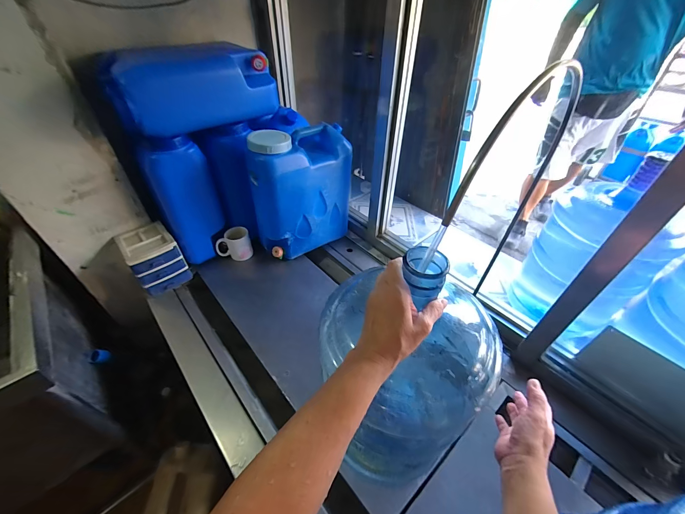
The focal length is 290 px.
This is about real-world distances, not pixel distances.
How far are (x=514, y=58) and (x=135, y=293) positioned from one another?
2178 mm

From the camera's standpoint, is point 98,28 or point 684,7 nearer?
point 98,28

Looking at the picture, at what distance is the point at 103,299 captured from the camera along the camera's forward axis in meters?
0.981

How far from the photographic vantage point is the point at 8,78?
0.636 meters

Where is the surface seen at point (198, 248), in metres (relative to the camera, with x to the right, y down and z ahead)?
(-0.503, -0.029, 1.008)

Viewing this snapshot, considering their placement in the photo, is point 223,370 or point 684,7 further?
point 684,7

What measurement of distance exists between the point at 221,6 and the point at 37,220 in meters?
0.872

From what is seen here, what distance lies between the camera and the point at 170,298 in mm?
935

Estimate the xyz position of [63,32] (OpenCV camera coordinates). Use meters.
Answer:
(-0.650, -0.522, 0.673)

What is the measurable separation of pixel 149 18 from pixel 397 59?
746mm

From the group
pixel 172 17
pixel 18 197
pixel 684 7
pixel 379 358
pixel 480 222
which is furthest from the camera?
pixel 480 222

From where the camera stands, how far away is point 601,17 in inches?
52.08

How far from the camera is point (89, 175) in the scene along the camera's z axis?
0.820 m

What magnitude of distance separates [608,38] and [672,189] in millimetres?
1437

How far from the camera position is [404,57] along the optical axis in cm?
71.9

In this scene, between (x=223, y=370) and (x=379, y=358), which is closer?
(x=379, y=358)

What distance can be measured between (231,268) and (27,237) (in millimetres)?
520

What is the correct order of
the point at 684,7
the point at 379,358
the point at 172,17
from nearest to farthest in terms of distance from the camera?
the point at 379,358
the point at 172,17
the point at 684,7

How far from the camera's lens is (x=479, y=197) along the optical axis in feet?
7.462

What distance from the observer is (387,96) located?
2.559ft

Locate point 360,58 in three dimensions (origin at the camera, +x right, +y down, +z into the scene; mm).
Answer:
(79, -865, 1261)

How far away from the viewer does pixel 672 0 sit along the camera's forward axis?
1163 mm

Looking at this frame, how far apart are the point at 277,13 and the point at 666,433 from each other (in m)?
1.595
